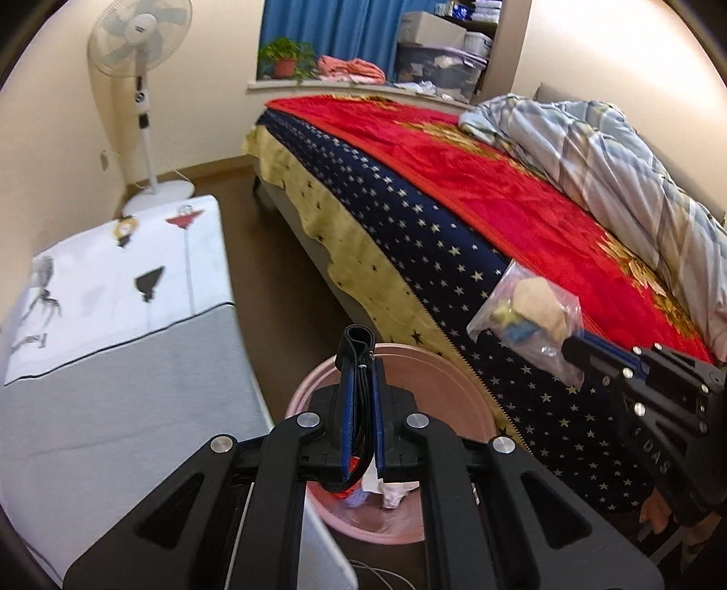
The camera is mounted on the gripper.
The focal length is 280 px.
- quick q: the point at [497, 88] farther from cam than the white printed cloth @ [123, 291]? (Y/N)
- Y.
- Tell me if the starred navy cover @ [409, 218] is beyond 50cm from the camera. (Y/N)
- N.
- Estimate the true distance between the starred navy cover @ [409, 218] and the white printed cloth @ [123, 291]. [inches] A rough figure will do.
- ~17in.
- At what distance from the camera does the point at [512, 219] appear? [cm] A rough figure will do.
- ~32cm.
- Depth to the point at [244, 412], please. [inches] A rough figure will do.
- ~9in.
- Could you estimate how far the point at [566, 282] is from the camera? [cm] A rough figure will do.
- ~24cm.
